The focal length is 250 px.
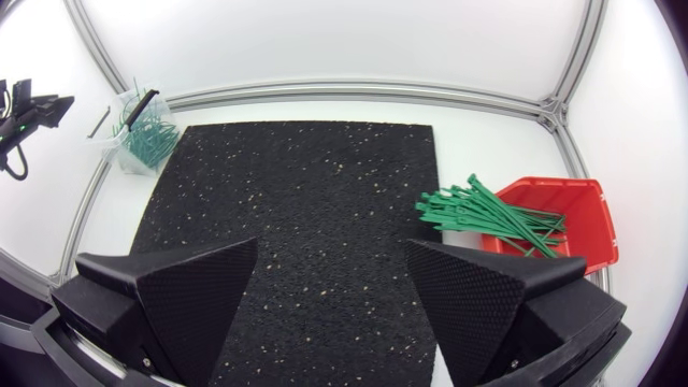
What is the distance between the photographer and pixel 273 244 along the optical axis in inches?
14.33

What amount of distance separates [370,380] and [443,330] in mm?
270

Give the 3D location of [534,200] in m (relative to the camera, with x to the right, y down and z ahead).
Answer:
(0.298, 0.028, 0.271)

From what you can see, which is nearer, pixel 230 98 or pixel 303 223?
pixel 303 223

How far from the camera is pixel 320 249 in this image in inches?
13.83

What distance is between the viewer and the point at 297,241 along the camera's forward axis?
1.190 feet

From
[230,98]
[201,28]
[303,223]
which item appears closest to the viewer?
[303,223]

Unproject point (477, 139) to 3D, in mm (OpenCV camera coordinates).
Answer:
(298, -87, 438)

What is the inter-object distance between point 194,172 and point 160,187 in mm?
102

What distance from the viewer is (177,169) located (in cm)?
48.2

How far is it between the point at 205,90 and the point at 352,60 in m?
0.423

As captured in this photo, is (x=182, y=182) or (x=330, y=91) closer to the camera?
(x=182, y=182)

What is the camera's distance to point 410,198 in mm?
377

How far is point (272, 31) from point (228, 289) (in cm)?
53.5

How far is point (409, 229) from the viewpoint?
350mm

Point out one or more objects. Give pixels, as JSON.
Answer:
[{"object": "red box", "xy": [587, 204]}]

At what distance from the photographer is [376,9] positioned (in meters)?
0.383

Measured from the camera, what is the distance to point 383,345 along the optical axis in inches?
10.45
